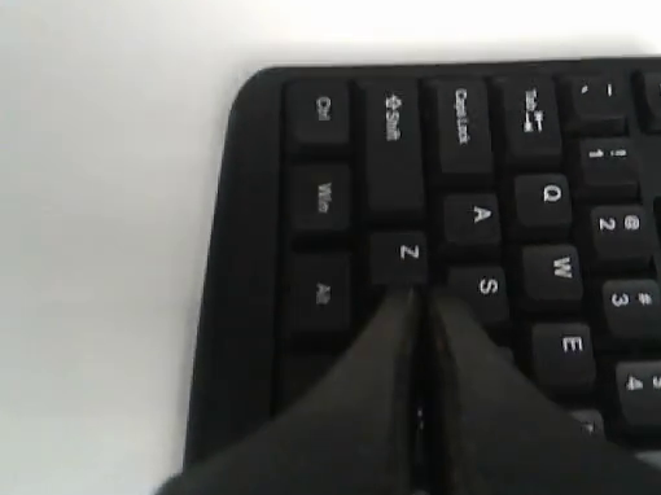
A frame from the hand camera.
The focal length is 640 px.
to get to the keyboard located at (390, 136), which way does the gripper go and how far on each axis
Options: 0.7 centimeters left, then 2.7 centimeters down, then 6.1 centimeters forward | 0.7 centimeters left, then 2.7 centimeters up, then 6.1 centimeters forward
0.7 centimeters left, then 2.7 centimeters up, then 6.1 centimeters forward

